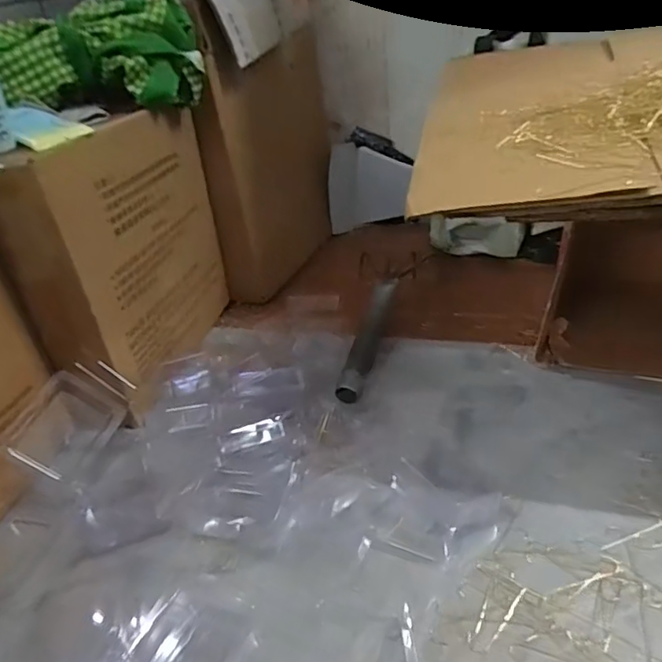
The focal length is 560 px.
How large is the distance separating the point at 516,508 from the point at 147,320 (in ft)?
1.334

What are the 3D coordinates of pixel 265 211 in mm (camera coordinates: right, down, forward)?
(-91, -165, 778)

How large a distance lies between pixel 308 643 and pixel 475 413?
10.68 inches

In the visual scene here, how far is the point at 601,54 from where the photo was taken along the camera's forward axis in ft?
1.922

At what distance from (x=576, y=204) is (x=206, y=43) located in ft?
1.530

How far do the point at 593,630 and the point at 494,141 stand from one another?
373mm

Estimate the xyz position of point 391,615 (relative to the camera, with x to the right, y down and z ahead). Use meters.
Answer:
(0.041, 0.192, 0.367)

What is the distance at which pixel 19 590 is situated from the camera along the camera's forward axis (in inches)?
16.06

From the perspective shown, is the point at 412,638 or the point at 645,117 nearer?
the point at 412,638

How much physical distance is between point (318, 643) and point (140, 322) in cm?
36.5

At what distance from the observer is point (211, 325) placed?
0.747 meters

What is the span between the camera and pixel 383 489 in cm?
45.2

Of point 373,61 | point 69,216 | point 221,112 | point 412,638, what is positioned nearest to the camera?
point 412,638

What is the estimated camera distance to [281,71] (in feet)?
2.555

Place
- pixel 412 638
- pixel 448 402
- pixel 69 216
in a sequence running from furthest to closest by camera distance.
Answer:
pixel 448 402 → pixel 69 216 → pixel 412 638

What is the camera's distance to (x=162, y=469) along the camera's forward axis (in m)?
0.484

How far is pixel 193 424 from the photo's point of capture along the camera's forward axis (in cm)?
49.4

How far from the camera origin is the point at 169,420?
0.496 metres

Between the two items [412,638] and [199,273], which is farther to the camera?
[199,273]

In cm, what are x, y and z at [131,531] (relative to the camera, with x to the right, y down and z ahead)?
(-16.4, 16.5, 44.7)

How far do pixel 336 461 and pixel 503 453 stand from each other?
0.146 m

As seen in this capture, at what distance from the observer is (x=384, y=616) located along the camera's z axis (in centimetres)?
36.6
